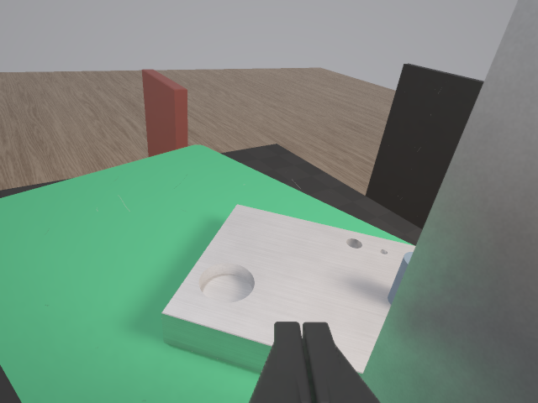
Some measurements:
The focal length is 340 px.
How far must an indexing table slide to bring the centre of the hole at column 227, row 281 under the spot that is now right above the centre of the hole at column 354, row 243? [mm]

124

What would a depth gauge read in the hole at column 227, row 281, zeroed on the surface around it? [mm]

11

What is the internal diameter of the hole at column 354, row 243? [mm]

14

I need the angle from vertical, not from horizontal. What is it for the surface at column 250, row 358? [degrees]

0

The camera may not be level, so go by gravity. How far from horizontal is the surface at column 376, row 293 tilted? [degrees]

0

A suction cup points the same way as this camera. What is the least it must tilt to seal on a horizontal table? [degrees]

59

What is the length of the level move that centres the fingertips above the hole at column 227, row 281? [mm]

109

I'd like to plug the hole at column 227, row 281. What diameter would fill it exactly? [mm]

40

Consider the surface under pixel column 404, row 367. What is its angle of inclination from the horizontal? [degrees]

90

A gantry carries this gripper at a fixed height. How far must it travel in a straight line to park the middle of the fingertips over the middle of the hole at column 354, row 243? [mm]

180

